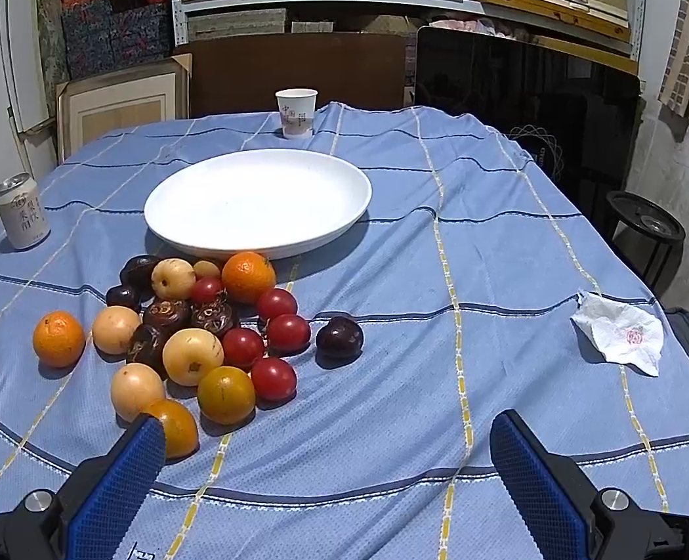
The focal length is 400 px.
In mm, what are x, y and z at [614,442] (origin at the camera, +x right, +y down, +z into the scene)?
(193, 111, 223)

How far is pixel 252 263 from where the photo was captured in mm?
324

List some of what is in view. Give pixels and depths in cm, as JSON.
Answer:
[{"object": "crumpled tissue", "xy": [619, 333], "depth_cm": 28.9}]

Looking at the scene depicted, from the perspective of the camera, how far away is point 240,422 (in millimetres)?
242

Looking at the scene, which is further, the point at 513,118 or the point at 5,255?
the point at 513,118

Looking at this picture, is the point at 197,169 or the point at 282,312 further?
the point at 197,169

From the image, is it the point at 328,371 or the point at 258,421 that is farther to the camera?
the point at 328,371

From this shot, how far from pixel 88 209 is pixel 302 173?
0.302m

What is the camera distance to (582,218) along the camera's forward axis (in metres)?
0.454

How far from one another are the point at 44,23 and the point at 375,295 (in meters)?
1.892

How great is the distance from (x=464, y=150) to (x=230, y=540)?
0.651m

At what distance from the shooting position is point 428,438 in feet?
0.762

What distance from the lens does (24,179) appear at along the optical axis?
386 mm

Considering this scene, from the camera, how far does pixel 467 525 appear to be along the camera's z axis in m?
0.184

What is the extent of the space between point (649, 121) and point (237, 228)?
5.890 ft

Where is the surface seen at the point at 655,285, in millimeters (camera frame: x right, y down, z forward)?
(1265, 4, 1289)

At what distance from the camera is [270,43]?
131.7 cm

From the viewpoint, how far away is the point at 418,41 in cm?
123.5
